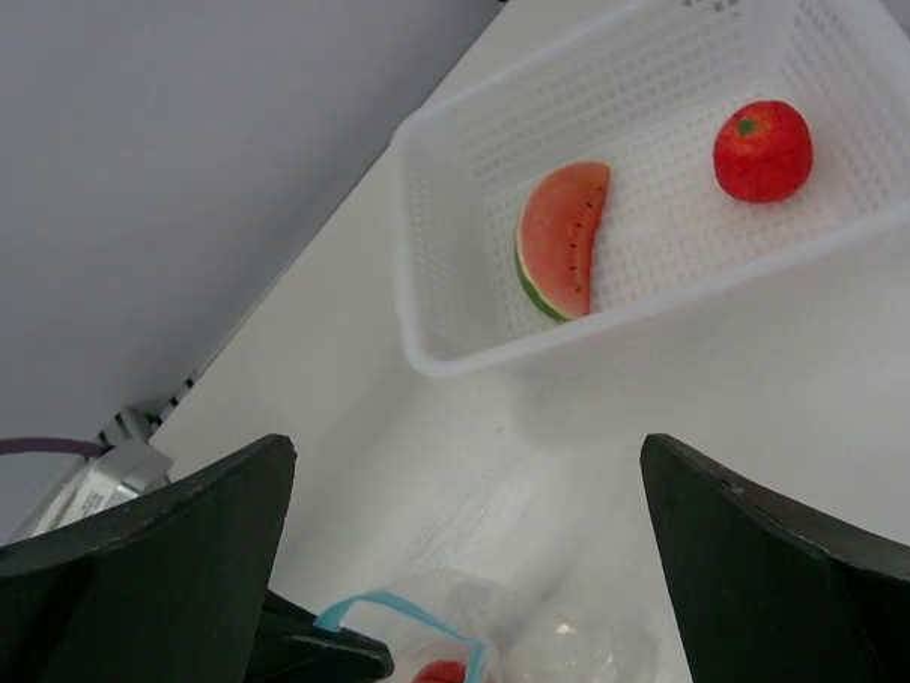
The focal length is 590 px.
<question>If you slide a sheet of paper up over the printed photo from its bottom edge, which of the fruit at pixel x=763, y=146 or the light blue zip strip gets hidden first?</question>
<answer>The light blue zip strip.</answer>
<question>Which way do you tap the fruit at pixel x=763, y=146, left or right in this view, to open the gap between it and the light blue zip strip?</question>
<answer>Right.</answer>
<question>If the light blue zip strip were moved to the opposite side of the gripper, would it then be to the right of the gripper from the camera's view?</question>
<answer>Yes.</answer>
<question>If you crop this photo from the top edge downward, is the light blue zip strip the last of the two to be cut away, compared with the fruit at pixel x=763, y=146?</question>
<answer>Yes.</answer>
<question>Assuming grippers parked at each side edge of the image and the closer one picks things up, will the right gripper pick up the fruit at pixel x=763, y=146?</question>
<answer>Yes.</answer>
